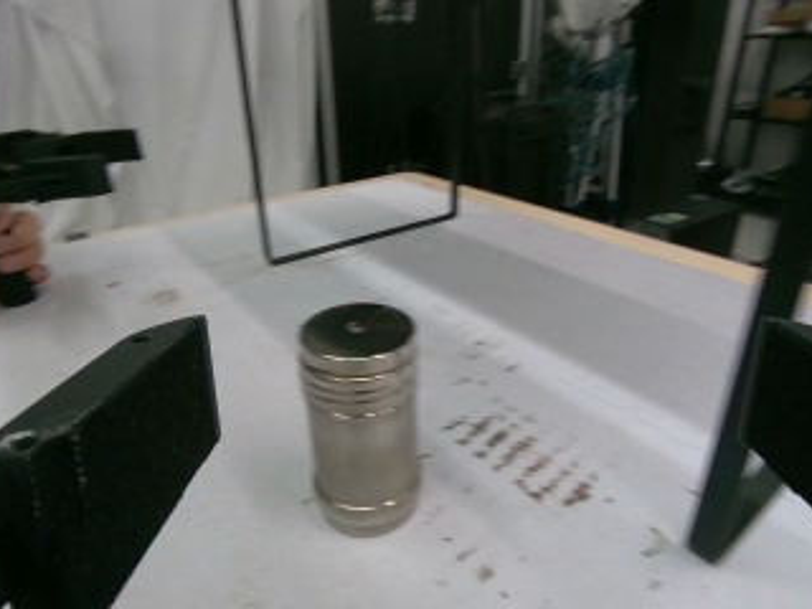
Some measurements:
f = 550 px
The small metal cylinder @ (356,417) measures 35 mm across.
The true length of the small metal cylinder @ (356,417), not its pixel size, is 86 mm.
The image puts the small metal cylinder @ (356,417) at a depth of 179 mm.
